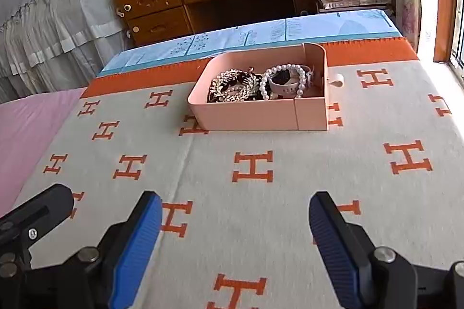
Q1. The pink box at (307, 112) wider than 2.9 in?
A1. Yes

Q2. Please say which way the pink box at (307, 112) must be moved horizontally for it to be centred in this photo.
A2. left

